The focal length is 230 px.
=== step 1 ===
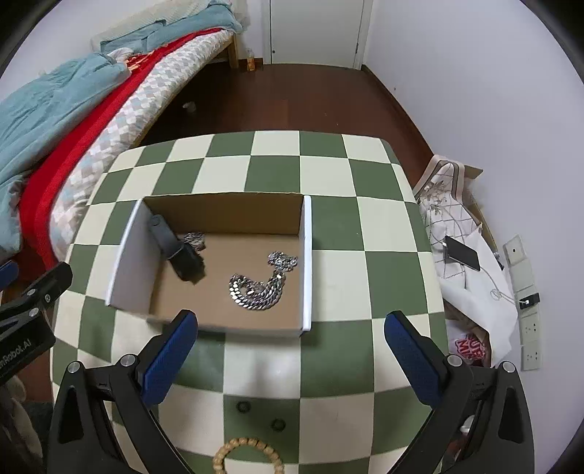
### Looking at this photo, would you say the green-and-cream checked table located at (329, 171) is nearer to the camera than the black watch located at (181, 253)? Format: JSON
{"value": false}

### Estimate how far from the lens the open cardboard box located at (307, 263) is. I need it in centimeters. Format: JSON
{"value_cm": 16.8}

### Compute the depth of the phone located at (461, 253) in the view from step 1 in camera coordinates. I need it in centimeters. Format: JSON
{"value_cm": 51.1}

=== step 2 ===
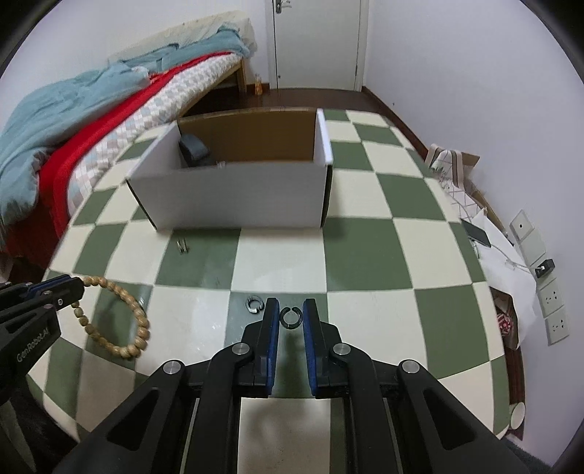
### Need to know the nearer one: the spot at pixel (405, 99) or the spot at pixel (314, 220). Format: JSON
{"value": "spot at pixel (314, 220)"}

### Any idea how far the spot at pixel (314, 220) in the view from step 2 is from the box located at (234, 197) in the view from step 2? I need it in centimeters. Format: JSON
{"value_cm": 7.1}

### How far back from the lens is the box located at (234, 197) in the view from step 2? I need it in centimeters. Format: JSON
{"value_cm": 17.4}

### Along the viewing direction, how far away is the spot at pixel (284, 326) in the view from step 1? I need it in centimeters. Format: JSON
{"value_cm": 21.2}

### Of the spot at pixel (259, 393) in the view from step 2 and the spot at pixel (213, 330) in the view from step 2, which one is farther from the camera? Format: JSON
{"value": "spot at pixel (213, 330) in the view from step 2"}

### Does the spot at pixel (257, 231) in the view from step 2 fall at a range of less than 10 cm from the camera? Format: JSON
{"value": false}

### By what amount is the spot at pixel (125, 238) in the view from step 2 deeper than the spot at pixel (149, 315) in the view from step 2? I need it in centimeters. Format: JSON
{"value_cm": 4.8}

